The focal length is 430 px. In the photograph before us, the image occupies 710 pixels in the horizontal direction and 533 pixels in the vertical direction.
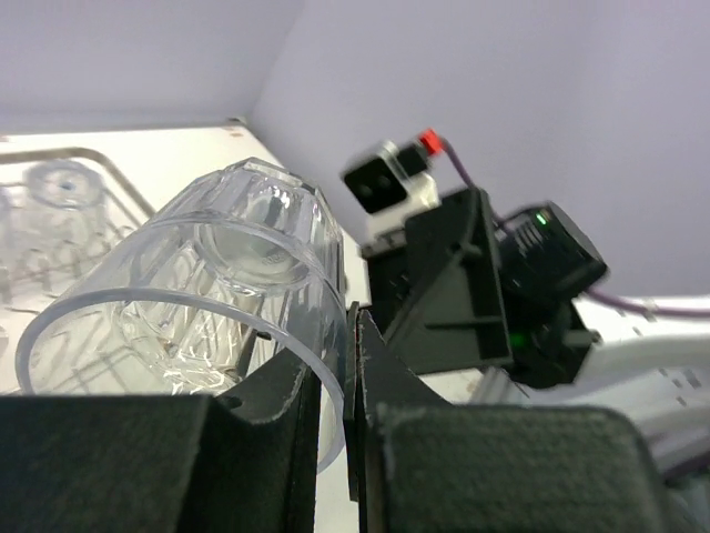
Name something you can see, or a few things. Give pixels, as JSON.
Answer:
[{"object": "clear ribbed tumbler", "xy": [211, 283]}]

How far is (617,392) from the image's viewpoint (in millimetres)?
475

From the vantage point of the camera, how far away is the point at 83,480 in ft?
0.102

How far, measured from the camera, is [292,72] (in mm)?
882

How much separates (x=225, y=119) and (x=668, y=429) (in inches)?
35.53

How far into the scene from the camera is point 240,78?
0.850m

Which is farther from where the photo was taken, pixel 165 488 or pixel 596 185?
pixel 596 185

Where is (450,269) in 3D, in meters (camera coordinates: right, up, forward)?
(0.046, 0.000, 0.222)

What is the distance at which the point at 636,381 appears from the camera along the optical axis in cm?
46.7

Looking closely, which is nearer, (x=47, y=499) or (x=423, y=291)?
(x=47, y=499)

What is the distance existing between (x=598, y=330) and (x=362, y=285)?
467mm

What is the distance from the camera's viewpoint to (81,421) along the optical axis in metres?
0.034

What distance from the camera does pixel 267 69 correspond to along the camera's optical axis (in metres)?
0.888

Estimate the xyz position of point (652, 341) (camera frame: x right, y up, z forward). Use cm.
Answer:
(24.0, -5.9, 35.3)

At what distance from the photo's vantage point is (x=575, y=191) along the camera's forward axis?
0.692 m

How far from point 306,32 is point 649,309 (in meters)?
0.773

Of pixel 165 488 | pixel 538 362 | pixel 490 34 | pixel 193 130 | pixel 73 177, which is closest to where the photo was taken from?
pixel 165 488

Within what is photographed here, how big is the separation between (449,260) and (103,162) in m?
0.433
